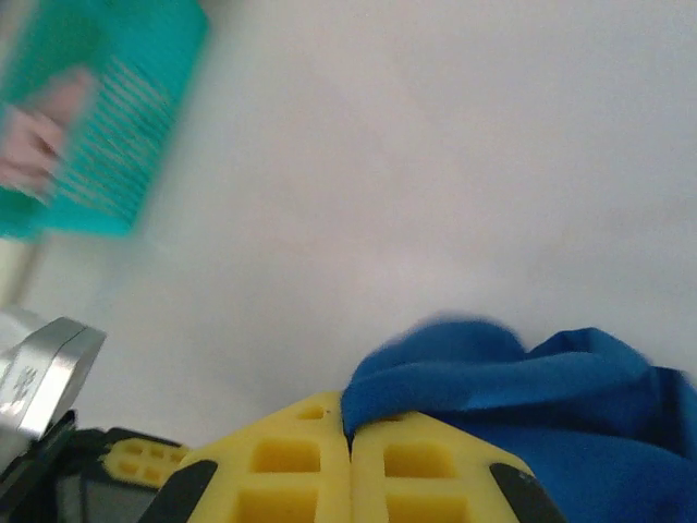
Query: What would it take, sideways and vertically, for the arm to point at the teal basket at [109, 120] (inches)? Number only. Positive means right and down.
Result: (-9, 0)
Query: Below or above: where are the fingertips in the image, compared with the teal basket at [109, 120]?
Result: below
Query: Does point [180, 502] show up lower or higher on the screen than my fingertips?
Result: lower
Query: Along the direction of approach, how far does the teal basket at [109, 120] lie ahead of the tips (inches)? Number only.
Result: 14
